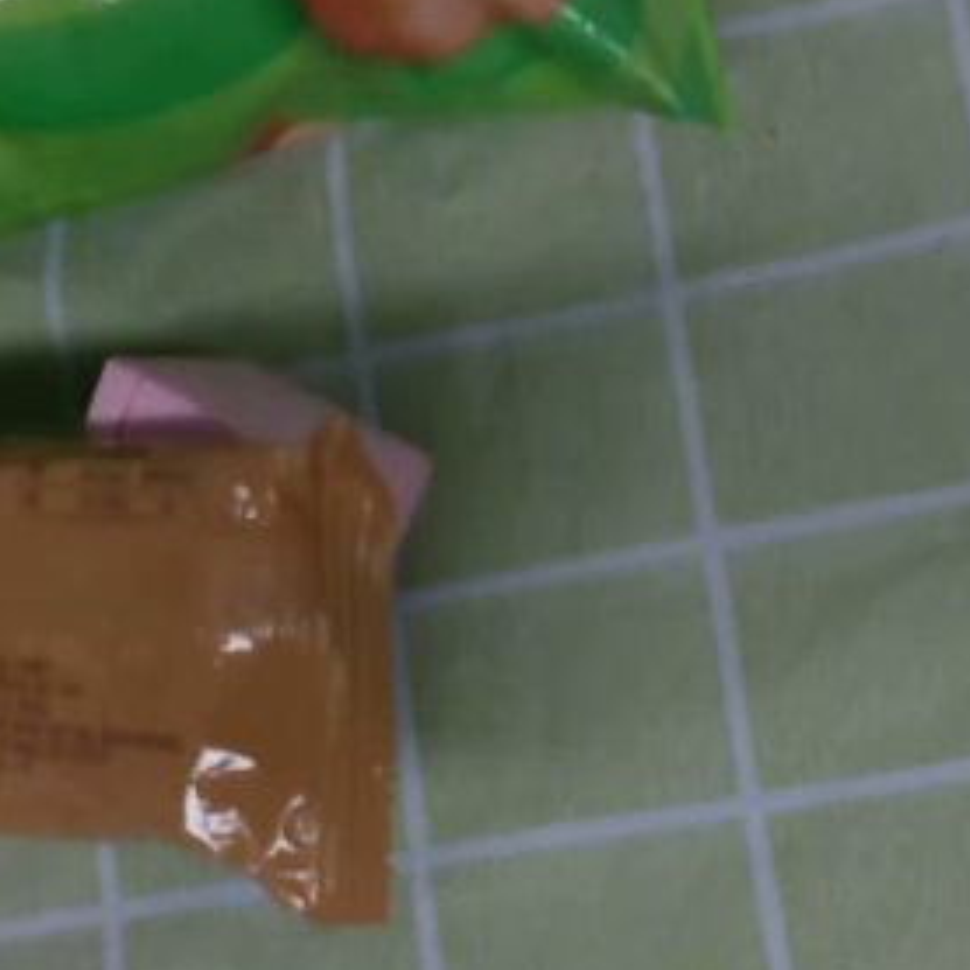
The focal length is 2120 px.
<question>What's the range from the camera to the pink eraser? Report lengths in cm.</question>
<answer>Roughly 28.4 centimeters.</answer>
